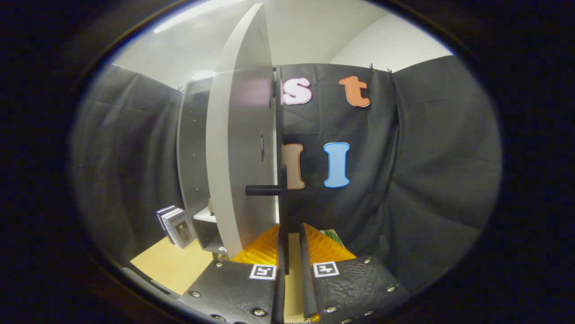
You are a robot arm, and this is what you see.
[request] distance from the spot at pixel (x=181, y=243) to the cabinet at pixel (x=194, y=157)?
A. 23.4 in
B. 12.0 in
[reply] A
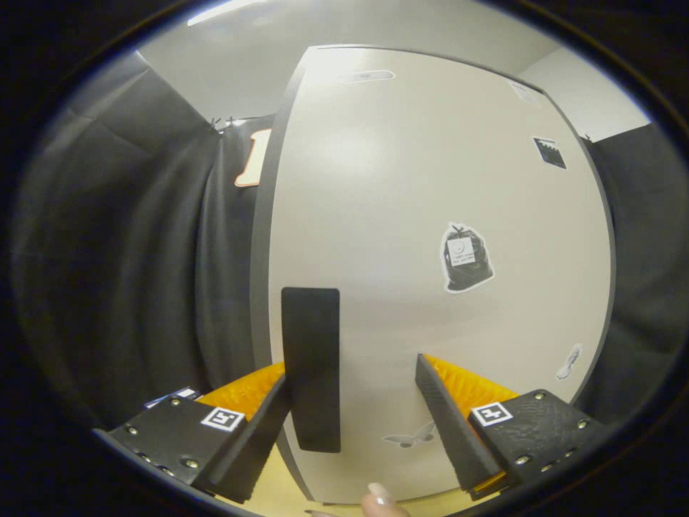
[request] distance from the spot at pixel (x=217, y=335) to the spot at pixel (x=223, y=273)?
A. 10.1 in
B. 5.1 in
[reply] A
